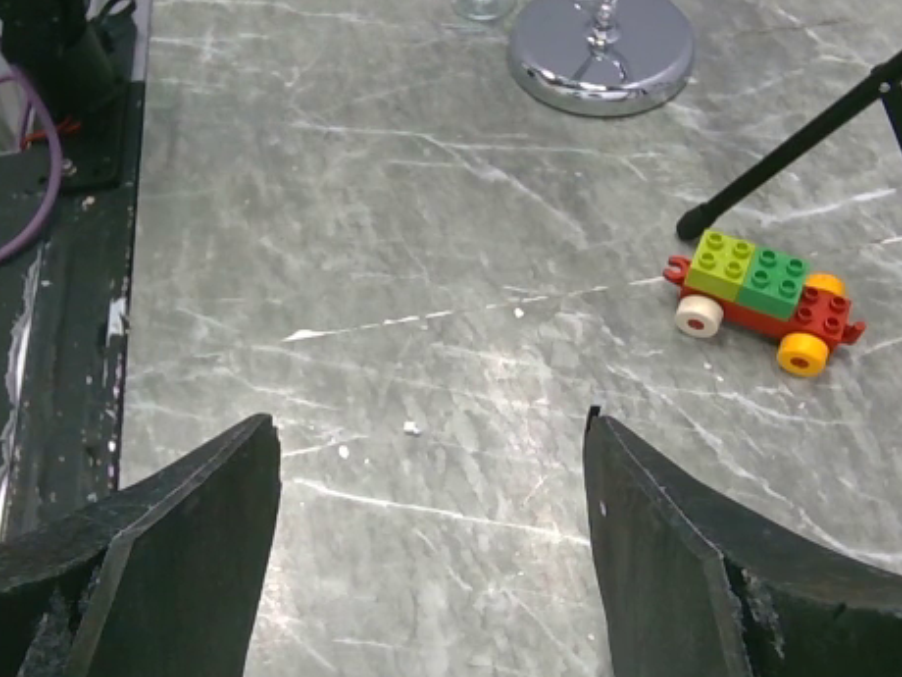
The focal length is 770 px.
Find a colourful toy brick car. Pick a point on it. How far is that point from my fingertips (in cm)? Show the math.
Where the fingertips would meet: pixel (427, 437), depth: about 14.9 cm
Colourful toy brick car: pixel (740, 281), depth: about 44.6 cm
Forward = object depth - fingertip depth = 44.6 - 14.9 = 29.7 cm
Right of the fingertips: about 17.1 cm
Down from the fingertips: about -5.3 cm
Straight-line distance = sqrt(forward^2 + right^2 + down^2) = sqrt(29.7^2 + 17.1^2 + (-5.3)^2) = 34.7 cm
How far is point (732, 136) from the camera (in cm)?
56.9
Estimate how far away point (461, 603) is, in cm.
40.6
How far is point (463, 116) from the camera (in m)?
0.592
